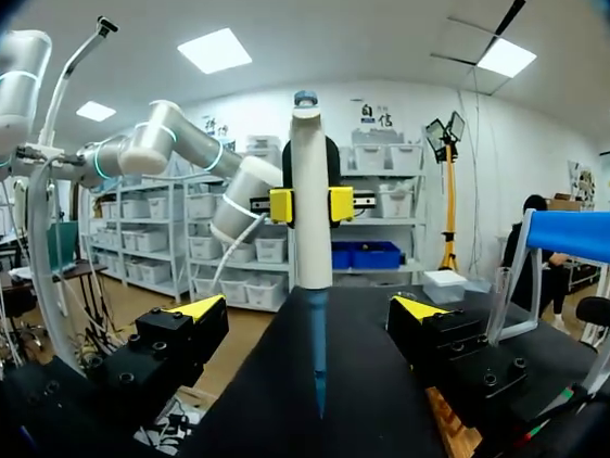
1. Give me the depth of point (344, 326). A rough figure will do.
0.5m
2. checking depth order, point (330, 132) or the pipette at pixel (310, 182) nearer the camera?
the pipette at pixel (310, 182)
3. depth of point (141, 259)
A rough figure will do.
2.6m
